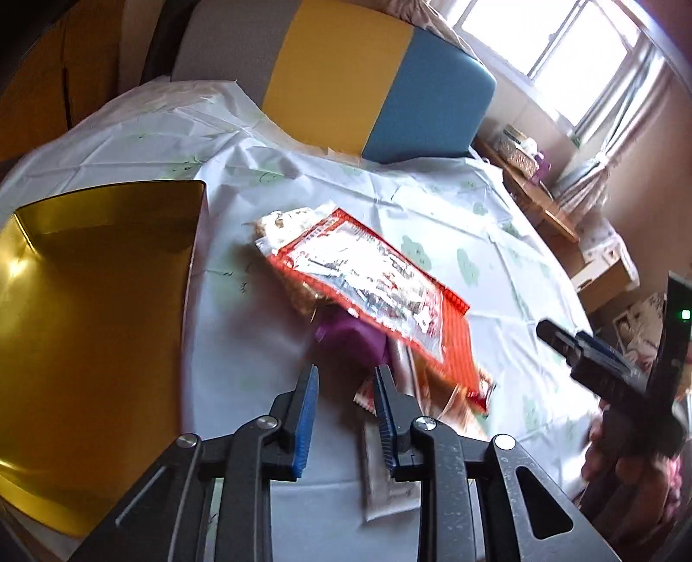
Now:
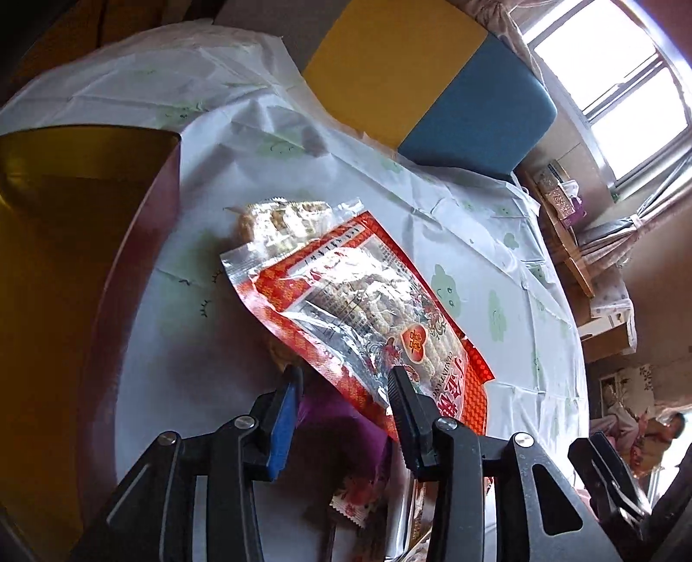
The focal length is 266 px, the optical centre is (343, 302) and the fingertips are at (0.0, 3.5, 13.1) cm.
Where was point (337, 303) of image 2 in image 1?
[328, 262]
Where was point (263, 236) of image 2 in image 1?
[273, 234]
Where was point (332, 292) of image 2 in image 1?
[322, 256]
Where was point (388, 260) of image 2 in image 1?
[358, 234]
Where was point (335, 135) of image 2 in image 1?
[304, 159]
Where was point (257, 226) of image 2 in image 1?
[268, 230]
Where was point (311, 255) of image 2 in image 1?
[306, 237]
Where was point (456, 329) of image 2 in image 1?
[428, 277]
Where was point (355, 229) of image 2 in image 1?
[332, 220]
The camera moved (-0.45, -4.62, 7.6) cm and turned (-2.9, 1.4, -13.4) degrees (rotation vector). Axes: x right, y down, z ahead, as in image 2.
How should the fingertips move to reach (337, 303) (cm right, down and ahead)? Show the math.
Match in image 1: (328, 262)
Lens distortion: small
Without the rotation = (328, 262) rotated by (2.9, -1.4, 13.4) degrees = (333, 245)
Disparity in y = 245 − 303 = -58 px
Pixels from centre = 245 − 302 = -57 px
Depth = (focal length × move down − pixels from centre × move ahead) / disparity = (266 × (-4.62) − (-57) × 7.6) / (-58) = (-1228.92 − (-433.2)) / (-58) = -795.72 / (-58) = 13.7 cm
Right of the camera = (x − centre x) × depth / focal length = (337 − 343) × 13.7 / 266 = -0.3 cm
Down from the camera = (y − centre y) × depth / focal length = (303 − 302) × 13.7 / 266 = 0.1 cm
From the fingertips = (right, down, depth) − fingertips = (-0.3, 0.1, 13.7) − (0.0, 3.5, 13.1) = (-0.3, -3.4, 0.6) cm
Between the fingers? no
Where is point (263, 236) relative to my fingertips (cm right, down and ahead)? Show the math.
Match in image 1: (273, 234)
Lens distortion: too large to triangulate
Depth by eye ≈ 14.6 cm
Right of the camera ≈ -4.6 cm
Down from the camera ≈ -3.8 cm
From the fingertips = (right, down, depth) − fingertips = (-4.6, -3.8, 14.6) − (0.0, 3.5, 13.1) = (-4.6, -7.3, 1.5) cm
Between the fingers? no
